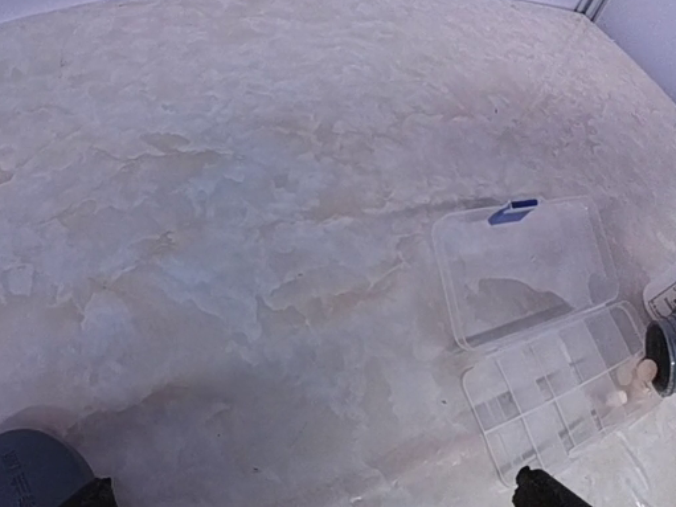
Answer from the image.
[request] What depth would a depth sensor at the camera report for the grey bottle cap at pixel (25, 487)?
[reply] approx. 125 millimeters
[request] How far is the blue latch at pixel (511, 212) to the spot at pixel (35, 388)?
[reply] approx. 249 millimeters
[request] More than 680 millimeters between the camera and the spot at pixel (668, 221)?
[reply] no
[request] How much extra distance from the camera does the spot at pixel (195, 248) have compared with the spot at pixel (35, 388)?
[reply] approx. 57 millimeters
